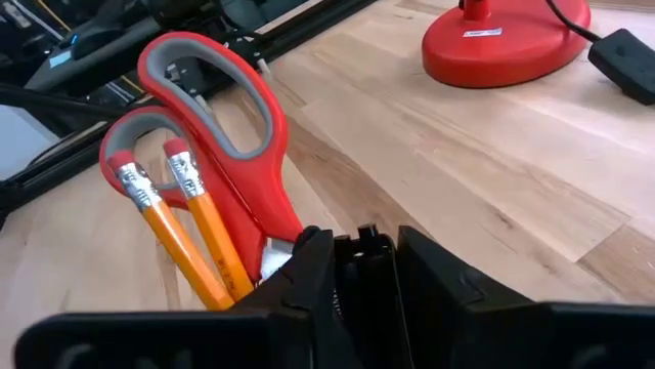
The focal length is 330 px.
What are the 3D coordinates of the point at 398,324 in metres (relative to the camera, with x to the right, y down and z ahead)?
(0.018, 0.040, 0.095)

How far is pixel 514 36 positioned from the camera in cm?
27.0

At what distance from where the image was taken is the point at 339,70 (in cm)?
37.3

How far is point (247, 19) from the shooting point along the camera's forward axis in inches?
20.14

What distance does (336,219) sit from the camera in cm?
23.4

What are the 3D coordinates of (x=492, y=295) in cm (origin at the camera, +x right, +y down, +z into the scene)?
(3.1, 2.1, 6.4)

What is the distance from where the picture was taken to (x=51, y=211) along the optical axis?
1.225ft

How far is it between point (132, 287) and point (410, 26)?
0.384m

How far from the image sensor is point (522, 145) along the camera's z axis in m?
0.226

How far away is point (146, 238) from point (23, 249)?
0.168m

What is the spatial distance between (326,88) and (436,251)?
297 mm

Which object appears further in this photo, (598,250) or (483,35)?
(483,35)

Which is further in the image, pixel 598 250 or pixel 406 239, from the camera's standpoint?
pixel 598 250

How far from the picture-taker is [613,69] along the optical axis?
8.83 inches

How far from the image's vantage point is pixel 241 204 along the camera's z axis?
0.126 meters

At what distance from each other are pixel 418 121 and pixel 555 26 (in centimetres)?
13.2

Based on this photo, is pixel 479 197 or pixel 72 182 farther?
pixel 72 182

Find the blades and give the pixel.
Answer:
(278, 254)
